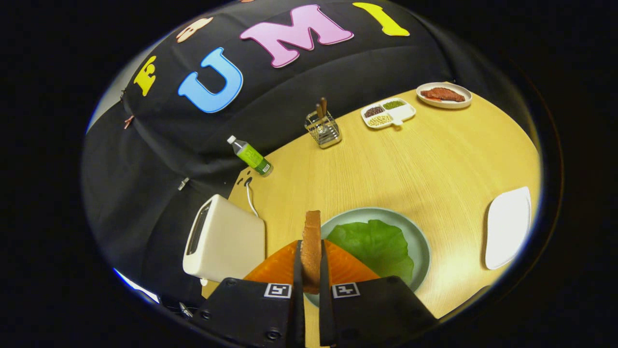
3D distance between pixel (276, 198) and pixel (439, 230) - 40.3cm
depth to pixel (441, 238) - 15.8cm
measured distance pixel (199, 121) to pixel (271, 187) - 57.1cm
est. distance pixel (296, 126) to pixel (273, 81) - 24.7cm
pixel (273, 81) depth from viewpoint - 47.9cm
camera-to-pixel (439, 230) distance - 16.7cm
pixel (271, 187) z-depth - 50.1cm
